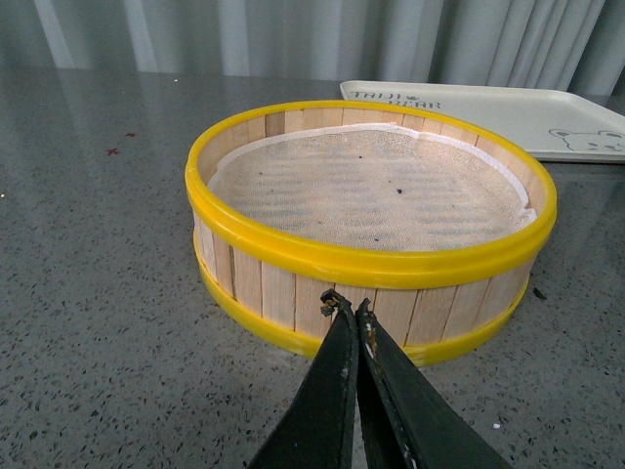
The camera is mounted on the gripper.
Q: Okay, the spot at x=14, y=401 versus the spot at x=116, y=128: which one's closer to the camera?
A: The spot at x=14, y=401
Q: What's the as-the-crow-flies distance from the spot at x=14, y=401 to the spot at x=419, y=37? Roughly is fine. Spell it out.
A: Sixty-nine centimetres
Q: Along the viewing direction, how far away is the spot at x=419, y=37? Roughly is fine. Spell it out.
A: Sixty-three centimetres
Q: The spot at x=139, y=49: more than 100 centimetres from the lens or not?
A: Nope
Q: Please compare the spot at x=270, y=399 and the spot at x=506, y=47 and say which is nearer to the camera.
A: The spot at x=270, y=399
